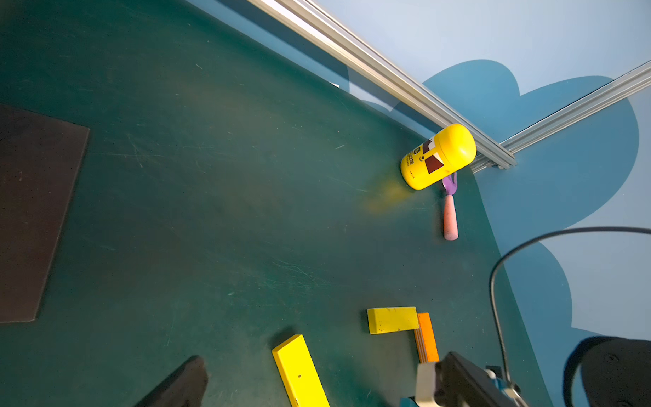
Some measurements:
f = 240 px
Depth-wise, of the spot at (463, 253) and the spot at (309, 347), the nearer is the spot at (309, 347).
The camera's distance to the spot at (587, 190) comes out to 0.536 m.
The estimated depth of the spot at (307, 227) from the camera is 0.287 m.
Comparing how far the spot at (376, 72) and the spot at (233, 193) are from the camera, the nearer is the spot at (233, 193).
